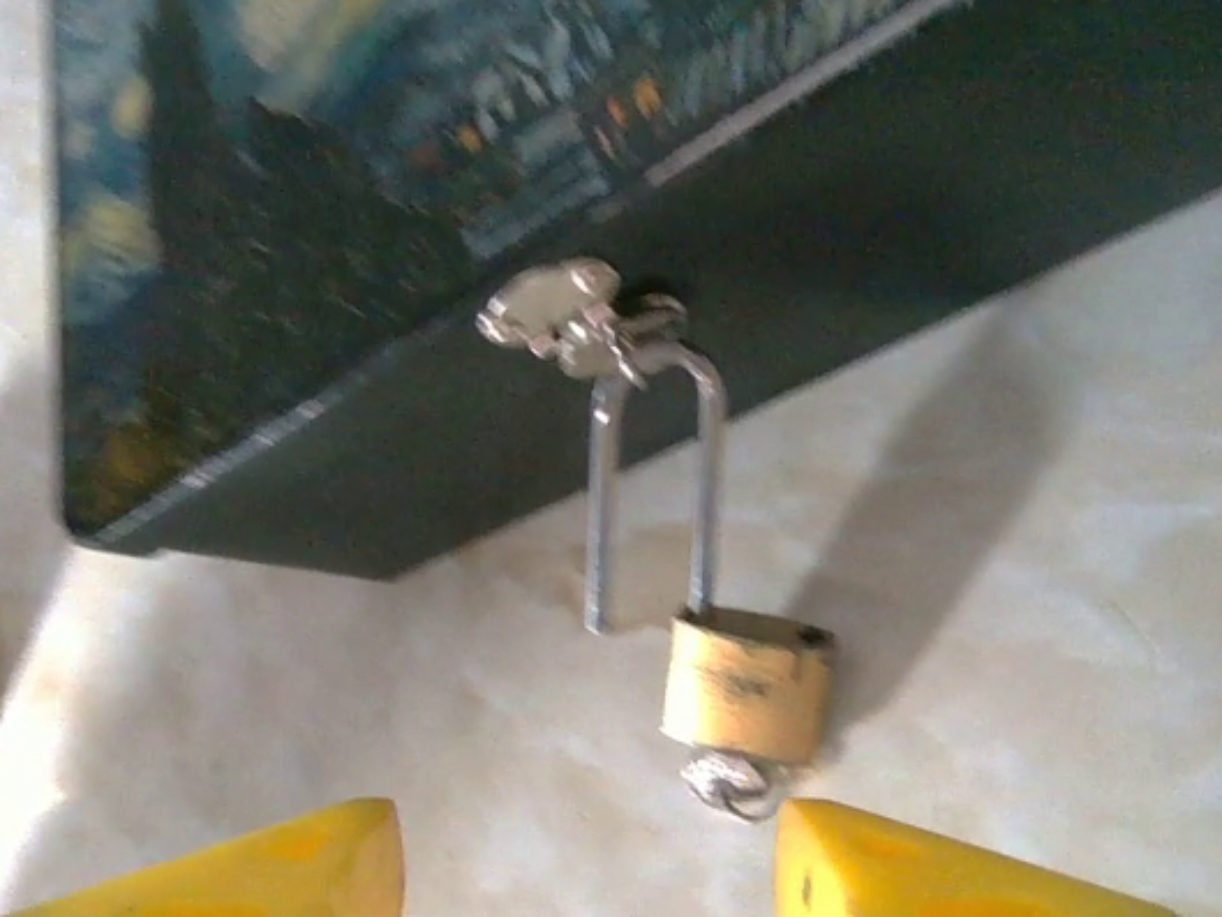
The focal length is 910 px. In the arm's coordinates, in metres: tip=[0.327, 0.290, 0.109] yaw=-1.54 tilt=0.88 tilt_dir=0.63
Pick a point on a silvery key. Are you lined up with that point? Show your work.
Silvery key: pixel (731, 784)
Where the gripper would land if lowered vertically: (873, 790)
Offset right in the image: about -0.027 m
Offset up in the image: about 0.000 m
Image right, in the arm's axes = (cos(yaw), sin(yaw)) = (cos(-1.54), sin(-1.54)) = (0.031, -1.000)
Image up, in the arm's axes = (-sin(yaw), cos(yaw)) = (1.000, 0.031)
Move = offset right * image right + offset up * image up = -0.027 * (0.031, -1.000) + 0.000 * (1.000, 0.031) = (-0.001, 0.027) m
Goal = tip + move = (0.327, 0.290) + (-0.001, 0.027) = (0.326, 0.317) m
Distance to move = sqrt((-0.001)^2 + 0.027^2) = 0.027 m
Lined up (within 0.02 m)? 0.027 >= 0.02, so no
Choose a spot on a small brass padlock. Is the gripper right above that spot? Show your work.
Small brass padlock: pixel (749, 682)
Where the gripper would land if lowered vertically: (873, 790)
Offset right in the image: about -0.015 m
Offset up in the image: about 0.019 m
Image right, in the arm's axes = (cos(yaw), sin(yaw)) = (cos(-1.54), sin(-1.54)) = (0.031, -1.000)
Image up, in the arm's axes = (-sin(yaw), cos(yaw)) = (1.000, 0.031)
Move = offset right * image right + offset up * image up = -0.015 * (0.031, -1.000) + 0.019 * (1.000, 0.031) = (0.019, 0.016) m
Goal = tip + move = (0.327, 0.290) + (0.019, 0.016) = (0.346, 0.306) m
Distance to move = sqrt(0.019^2 + 0.016^2) = 0.025 m
Lined up (within 0.02 m)? 0.025 >= 0.02, so no
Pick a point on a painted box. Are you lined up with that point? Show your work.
Painted box: pixel (421, 123)
Where the gripper would land if lowered vertically: (873, 790)
Offset right in the image: about -0.038 m
Offset up in the image: about 0.106 m
Image right, in the arm's axes = (cos(yaw), sin(yaw)) = (cos(-1.54), sin(-1.54)) = (0.031, -1.000)
Image up, in the arm's axes = (-sin(yaw), cos(yaw)) = (1.000, 0.031)
Move = offset right * image right + offset up * image up = -0.038 * (0.031, -1.000) + 0.106 * (1.000, 0.031) = (0.105, 0.041) m
Goal = tip + move = (0.327, 0.290) + (0.105, 0.041) = (0.432, 0.331) m
Distance to move = sqrt(0.105^2 + 0.041^2) = 0.113 m
Lined up (within 0.02 m)? 0.113 >= 0.02, so no
